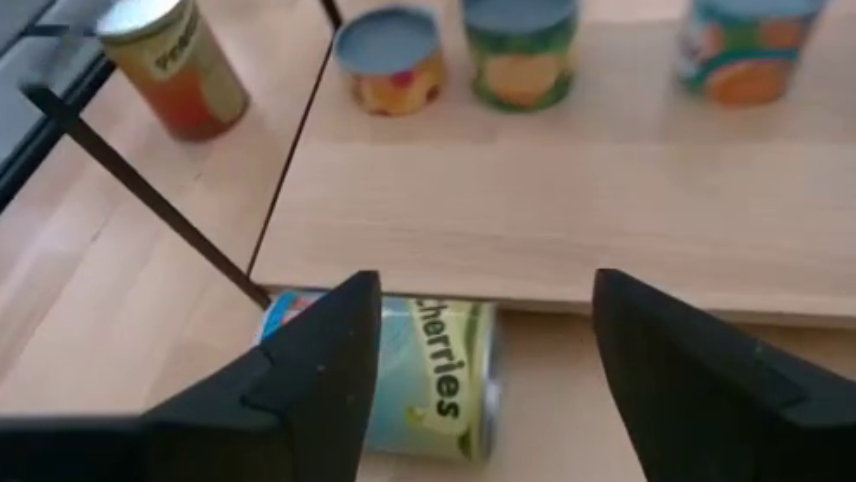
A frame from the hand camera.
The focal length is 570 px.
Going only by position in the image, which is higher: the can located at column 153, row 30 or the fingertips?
the can located at column 153, row 30
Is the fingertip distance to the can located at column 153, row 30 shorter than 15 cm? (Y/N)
N
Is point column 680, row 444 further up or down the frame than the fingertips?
down
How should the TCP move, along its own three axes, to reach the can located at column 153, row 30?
left: 18.7 cm, up: 3.6 cm and forward: 25.9 cm
